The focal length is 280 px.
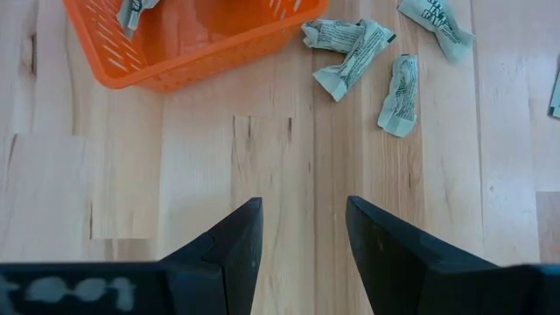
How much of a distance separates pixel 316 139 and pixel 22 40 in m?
0.194

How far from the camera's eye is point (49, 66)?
17.5 cm

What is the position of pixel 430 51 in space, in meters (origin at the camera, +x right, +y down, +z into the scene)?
(0.109, -0.080, 0.206)

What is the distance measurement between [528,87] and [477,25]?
0.061 m

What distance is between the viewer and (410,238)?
0.232 feet

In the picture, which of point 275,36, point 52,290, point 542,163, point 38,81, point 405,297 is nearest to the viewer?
point 52,290

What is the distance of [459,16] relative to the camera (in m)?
0.212

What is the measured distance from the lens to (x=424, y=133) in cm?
19.9

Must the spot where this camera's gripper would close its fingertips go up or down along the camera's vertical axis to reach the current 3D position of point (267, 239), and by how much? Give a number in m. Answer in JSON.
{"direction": "down", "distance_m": 0.031}

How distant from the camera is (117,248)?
169 mm

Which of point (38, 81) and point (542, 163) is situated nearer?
point (38, 81)

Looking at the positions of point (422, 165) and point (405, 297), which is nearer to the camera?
point (405, 297)

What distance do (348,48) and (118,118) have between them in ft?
0.514

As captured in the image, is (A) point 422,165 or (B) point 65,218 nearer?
(B) point 65,218

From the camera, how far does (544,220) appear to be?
203mm

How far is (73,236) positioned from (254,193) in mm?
110

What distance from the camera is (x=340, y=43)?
19.1 centimetres

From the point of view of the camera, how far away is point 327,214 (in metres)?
0.186

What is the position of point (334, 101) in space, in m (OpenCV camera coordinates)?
(0.036, -0.041, 0.194)

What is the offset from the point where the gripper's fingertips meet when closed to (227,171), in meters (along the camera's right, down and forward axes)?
(-0.045, -0.012, 0.071)

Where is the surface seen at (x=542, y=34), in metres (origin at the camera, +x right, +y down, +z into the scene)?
(0.203, -0.098, 0.218)

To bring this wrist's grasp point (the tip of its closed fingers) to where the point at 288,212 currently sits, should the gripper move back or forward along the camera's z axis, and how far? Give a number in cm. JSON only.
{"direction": "forward", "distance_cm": 7.3}

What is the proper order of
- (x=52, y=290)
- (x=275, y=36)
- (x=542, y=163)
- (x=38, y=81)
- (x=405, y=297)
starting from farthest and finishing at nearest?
(x=542, y=163)
(x=38, y=81)
(x=275, y=36)
(x=405, y=297)
(x=52, y=290)

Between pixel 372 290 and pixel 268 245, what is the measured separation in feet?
0.339

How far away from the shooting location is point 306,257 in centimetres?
18.2

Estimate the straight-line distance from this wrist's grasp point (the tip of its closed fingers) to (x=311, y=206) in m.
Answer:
0.077

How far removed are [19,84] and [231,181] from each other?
14.2 cm
